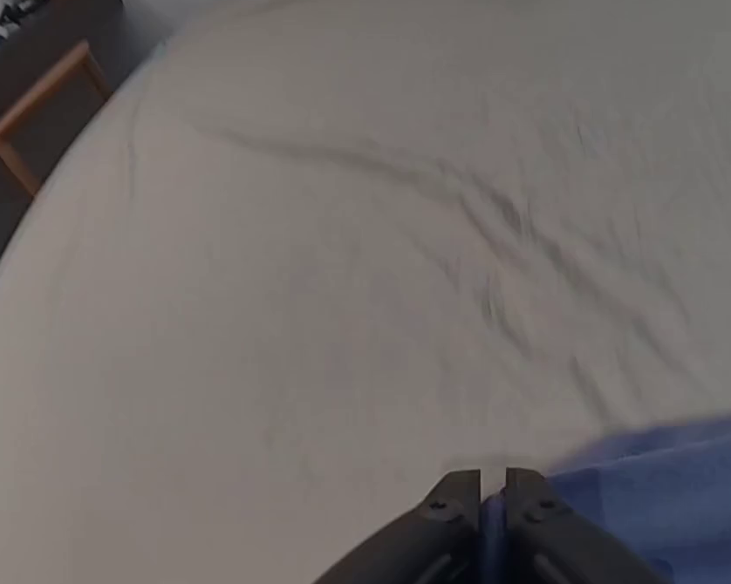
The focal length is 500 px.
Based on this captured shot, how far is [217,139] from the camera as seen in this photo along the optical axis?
0.597m

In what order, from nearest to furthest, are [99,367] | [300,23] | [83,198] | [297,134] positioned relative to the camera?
[99,367], [297,134], [83,198], [300,23]

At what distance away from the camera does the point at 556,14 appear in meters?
0.515

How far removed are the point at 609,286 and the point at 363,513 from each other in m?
0.201

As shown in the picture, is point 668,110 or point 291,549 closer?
point 291,549

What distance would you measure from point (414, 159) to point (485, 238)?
0.406 feet

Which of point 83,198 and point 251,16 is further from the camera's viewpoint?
point 251,16

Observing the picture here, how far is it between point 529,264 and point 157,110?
0.704 meters

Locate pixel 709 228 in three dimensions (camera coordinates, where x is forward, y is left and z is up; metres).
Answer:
(0.273, -0.228, 0.041)

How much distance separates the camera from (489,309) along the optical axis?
30.6 cm

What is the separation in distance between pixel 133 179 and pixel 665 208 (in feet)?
2.060

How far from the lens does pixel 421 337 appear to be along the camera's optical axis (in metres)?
0.315

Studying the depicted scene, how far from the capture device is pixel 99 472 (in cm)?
35.6

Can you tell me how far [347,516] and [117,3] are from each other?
62.34 inches

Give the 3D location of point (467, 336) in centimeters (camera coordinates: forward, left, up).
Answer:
(30.3, -6.2, -2.8)

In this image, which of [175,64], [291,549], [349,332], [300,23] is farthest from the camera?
[175,64]

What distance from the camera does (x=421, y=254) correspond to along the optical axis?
0.356 meters

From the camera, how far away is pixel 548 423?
24.9 cm

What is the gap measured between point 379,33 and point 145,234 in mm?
406

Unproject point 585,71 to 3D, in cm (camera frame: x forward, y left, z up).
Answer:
(42.3, -21.0, 22.1)

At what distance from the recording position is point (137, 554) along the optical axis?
30.1 cm

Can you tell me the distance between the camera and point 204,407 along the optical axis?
0.352 meters

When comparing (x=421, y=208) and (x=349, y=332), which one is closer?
(x=349, y=332)
